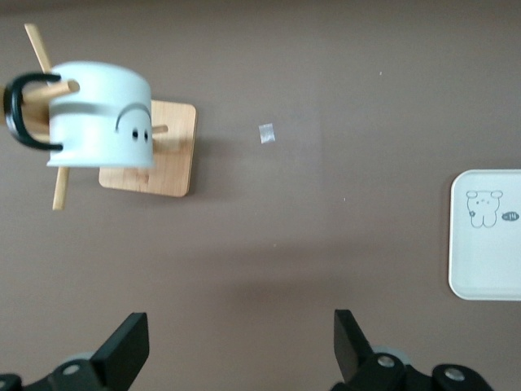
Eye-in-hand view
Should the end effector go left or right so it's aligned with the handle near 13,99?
Left
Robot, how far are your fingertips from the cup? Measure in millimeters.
213 millimeters
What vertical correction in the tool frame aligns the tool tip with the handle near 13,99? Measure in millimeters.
Up by 129 millimeters
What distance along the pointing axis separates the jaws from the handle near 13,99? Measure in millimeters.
76 millimeters
